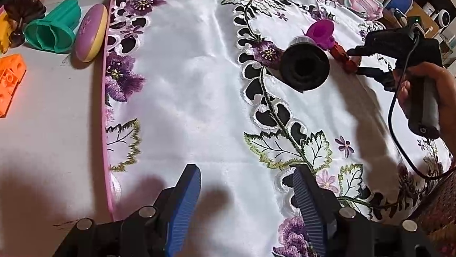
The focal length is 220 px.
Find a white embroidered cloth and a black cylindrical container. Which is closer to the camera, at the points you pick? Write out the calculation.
White embroidered cloth: at (197, 81), depth: about 21.5 cm
Black cylindrical container: at (304, 69), depth: about 25.6 cm
Comparison: 21.5 < 25.6
Closer: white embroidered cloth
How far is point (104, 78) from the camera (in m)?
0.138
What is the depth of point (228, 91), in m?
0.226
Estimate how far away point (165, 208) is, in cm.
8.0
